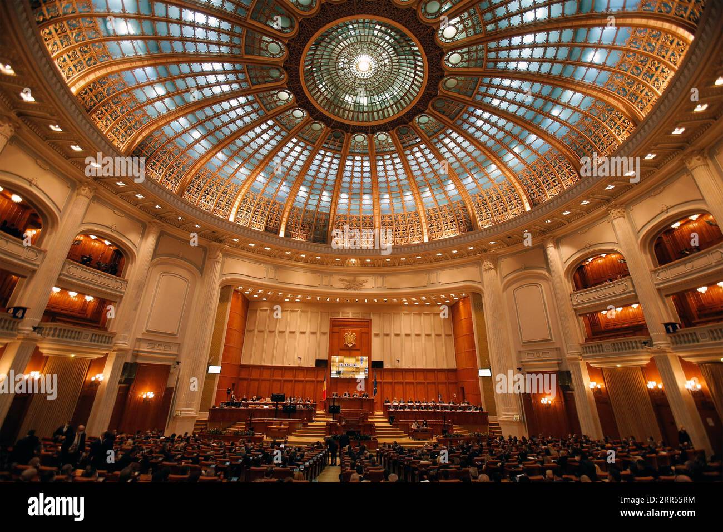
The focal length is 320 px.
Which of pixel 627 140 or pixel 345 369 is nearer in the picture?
pixel 627 140

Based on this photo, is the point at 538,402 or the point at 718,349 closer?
the point at 718,349

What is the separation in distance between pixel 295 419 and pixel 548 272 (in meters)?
17.6

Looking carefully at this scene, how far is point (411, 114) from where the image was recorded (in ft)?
66.4

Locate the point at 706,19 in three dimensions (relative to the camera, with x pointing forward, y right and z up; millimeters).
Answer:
(9203, 10020, 7162)

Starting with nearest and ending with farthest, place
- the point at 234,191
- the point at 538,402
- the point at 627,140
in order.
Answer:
the point at 627,140, the point at 538,402, the point at 234,191

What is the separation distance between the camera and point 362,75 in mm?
18594

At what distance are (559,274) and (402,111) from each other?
13.6m

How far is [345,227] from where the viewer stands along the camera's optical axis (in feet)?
84.0

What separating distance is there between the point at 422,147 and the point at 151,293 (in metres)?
19.3

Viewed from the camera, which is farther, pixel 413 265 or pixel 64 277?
pixel 413 265

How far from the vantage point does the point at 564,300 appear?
57.6 ft

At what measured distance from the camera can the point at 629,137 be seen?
1345cm

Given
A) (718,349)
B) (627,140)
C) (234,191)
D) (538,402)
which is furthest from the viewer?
(234,191)

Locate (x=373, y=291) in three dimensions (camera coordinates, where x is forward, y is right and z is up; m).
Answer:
(25.02, 0.94, -2.00)

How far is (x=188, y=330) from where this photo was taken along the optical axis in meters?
19.2

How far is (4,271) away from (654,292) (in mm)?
27247

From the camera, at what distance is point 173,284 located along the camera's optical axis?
18922mm

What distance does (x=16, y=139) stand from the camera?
1199 centimetres

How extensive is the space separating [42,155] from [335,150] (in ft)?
49.7

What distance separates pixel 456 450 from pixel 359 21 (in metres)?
20.4

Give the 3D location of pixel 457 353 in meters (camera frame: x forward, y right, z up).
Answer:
(25.09, 7.64, -6.89)

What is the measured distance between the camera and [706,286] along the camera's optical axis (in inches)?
516
